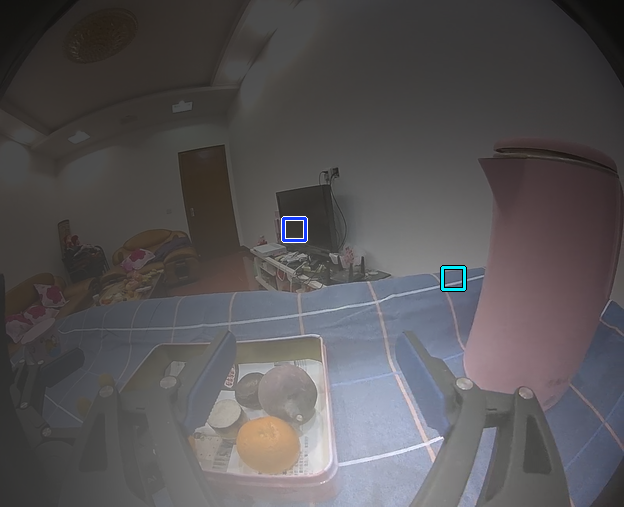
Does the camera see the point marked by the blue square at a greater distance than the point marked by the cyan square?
Yes
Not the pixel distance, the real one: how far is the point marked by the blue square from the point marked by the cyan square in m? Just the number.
1.73
